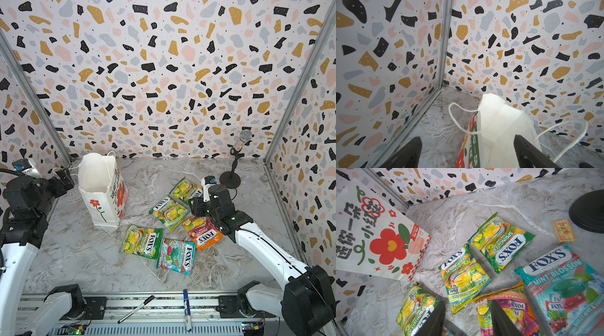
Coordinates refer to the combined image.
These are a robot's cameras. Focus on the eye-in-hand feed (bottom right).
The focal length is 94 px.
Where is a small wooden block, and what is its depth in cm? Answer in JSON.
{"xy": [563, 232], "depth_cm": 23.1}
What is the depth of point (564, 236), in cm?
22.7
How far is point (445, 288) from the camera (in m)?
0.313
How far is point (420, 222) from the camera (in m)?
0.538
